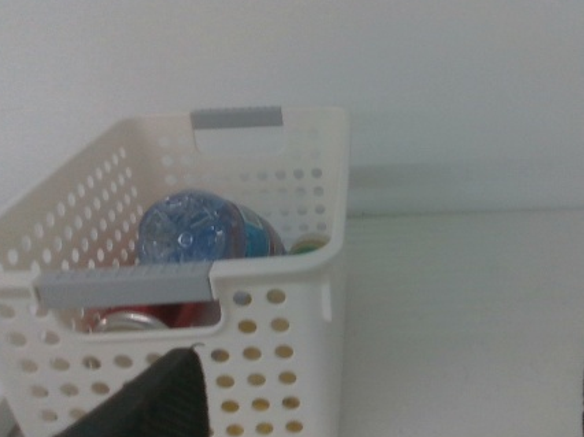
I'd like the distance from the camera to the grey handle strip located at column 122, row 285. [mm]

252 mm

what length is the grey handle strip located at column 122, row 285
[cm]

7.1 cm

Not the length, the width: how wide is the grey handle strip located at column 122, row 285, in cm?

1.5 cm

